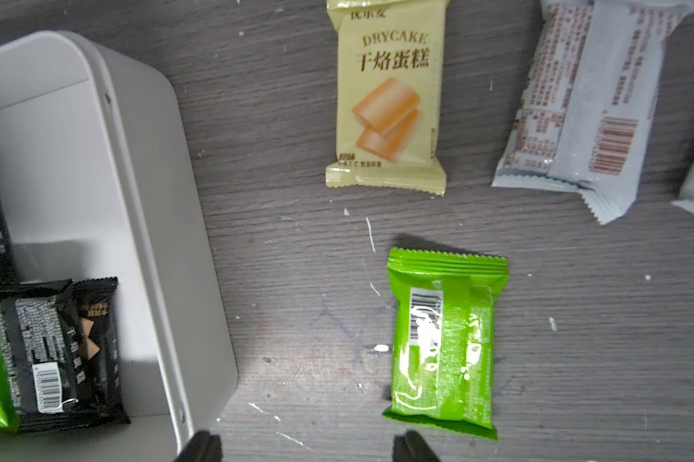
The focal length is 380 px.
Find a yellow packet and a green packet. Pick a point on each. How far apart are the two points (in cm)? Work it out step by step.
Yellow packet: at (387, 19), depth ≈ 16.2 cm
Green packet: at (448, 287), depth ≈ 17.7 cm
Offset in the image plane ≈ 11.3 cm
Depth offset = 17.7 - 16.2 = 1.5 cm
Distance = √(offset in the image plane² + depth offset²) = √(11.3² + 1.5²) = 11.4 cm
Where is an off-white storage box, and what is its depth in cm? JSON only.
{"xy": [75, 110], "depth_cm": 21.3}
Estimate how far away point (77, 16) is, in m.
0.207
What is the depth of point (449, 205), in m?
0.182
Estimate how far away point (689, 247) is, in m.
0.164
